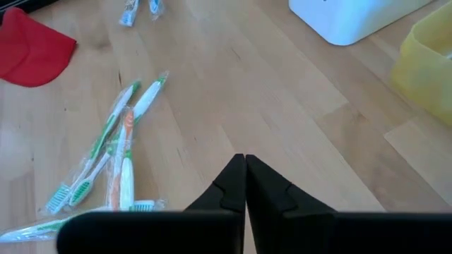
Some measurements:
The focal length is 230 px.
**If I flick the yellow bin at 421,75 sideways toward whichever left-or-right border of the image is farthest, does it go left or right?
1: left
2: right**
1

**Would a small pan to the right move the toothbrush at 60,197 closer to the edge of the picture?
1: no
2: yes**
2

**If the camera image were mistakenly flipped horizontally, would the toothbrush at 60,197 appear to the right or left of the gripper?
1: left
2: right**
2

